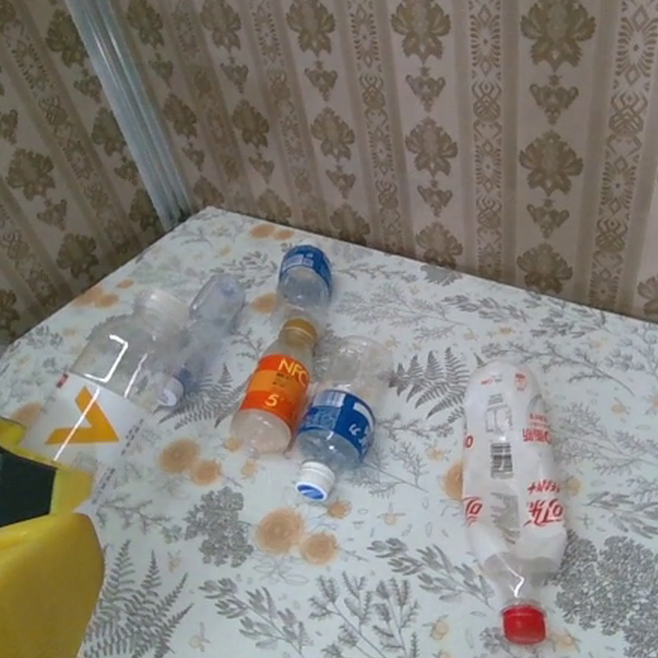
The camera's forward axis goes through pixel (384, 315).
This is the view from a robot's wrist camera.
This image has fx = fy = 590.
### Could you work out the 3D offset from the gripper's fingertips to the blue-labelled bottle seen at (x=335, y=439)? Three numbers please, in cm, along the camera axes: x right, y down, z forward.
(-4.4, 7.4, 42.3)

